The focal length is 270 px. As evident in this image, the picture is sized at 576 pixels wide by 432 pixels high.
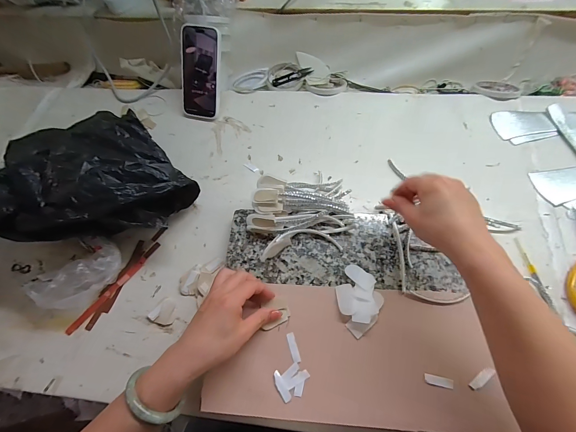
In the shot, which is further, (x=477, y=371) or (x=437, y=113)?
(x=437, y=113)

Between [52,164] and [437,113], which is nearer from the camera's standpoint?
[52,164]

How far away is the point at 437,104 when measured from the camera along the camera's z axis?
0.558 metres

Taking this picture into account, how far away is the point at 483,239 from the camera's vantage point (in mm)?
258

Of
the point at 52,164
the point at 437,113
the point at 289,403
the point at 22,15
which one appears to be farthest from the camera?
the point at 22,15

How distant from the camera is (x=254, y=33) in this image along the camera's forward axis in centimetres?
62.0

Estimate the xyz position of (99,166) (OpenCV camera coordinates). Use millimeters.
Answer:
(-264, -69, 377)

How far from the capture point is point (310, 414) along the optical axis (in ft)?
1.045

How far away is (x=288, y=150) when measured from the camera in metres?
0.535

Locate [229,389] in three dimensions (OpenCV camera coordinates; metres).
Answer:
(-0.073, 0.217, 0.338)

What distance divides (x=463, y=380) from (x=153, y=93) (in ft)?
2.566

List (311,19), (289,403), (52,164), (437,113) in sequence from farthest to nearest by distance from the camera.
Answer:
(311,19) → (437,113) → (52,164) → (289,403)

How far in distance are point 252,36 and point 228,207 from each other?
0.422 meters

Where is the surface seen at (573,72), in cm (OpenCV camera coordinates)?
(61.2, -30.9, 58.0)

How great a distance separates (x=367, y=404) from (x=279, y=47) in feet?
2.335

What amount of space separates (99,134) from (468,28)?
2.373 feet

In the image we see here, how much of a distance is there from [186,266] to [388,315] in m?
0.312

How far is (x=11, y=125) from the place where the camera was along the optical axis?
65.0cm

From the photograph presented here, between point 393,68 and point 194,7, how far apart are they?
0.449 meters

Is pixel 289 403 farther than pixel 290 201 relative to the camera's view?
No

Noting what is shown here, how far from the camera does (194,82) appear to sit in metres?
0.561

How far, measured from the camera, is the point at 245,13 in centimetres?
59.1

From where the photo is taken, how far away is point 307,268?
0.400 metres
